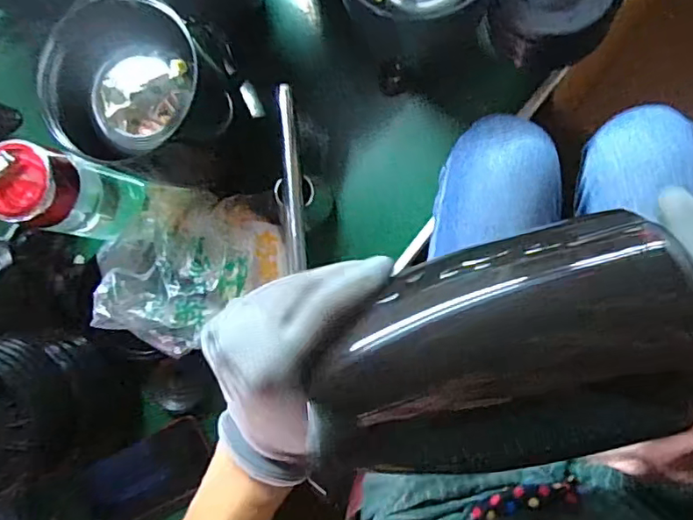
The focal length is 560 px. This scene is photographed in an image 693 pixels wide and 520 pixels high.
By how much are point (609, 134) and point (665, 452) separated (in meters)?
0.264

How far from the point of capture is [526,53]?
1.823 ft

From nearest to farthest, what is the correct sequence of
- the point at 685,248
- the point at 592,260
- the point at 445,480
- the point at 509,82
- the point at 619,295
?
1. the point at 685,248
2. the point at 592,260
3. the point at 619,295
4. the point at 445,480
5. the point at 509,82

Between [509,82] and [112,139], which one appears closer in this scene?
[112,139]

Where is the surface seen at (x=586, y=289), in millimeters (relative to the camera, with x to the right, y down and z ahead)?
(152, 19, 340)

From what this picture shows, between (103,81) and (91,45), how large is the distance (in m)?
0.106

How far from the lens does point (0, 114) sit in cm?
69.0

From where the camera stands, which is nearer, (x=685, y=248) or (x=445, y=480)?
(x=685, y=248)

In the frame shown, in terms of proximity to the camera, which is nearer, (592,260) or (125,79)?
(592,260)

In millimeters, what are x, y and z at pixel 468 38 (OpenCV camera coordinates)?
(122, -219, 550)

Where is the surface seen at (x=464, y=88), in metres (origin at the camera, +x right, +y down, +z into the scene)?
(0.122, -0.175, 0.566)

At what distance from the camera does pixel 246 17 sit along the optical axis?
0.588 m

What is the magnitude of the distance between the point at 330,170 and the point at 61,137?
244 millimetres

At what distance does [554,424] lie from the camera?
33.8cm

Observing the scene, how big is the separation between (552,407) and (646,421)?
55 mm

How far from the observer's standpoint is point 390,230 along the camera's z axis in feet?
1.896

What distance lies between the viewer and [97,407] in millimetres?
609

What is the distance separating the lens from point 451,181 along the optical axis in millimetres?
465

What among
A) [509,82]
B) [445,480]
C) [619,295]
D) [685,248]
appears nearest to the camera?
[685,248]

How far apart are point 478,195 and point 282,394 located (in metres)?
0.244

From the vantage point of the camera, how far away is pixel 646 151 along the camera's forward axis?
0.420 m

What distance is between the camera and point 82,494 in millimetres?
641

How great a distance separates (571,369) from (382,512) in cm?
24.1
